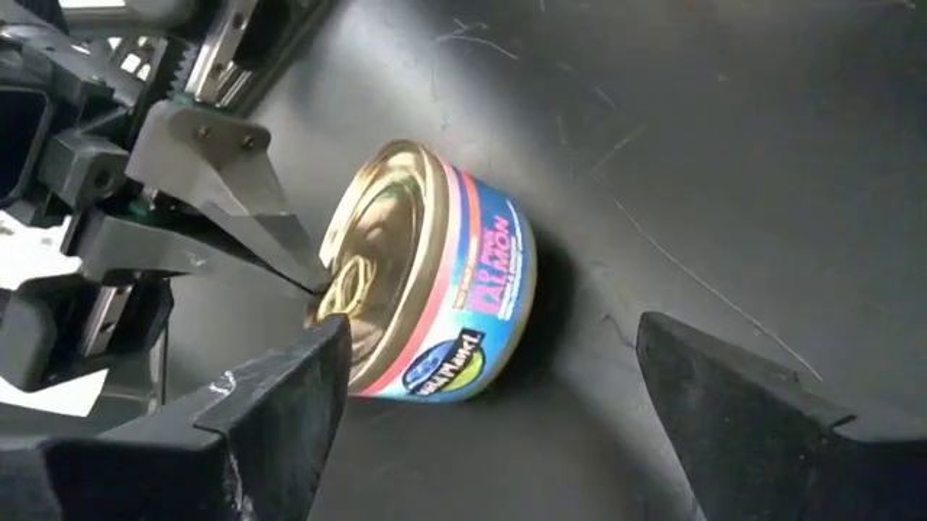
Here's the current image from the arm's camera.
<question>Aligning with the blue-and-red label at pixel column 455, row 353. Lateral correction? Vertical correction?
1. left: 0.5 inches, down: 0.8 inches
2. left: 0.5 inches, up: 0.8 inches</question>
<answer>1.</answer>
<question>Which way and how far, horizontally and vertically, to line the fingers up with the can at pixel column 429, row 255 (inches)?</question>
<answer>left: 0.8 inches, up: 0.4 inches</answer>
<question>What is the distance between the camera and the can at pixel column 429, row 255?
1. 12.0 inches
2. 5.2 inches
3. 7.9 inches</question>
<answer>2.</answer>
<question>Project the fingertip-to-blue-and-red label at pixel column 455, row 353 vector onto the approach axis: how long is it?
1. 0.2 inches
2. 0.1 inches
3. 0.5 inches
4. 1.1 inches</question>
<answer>4.</answer>
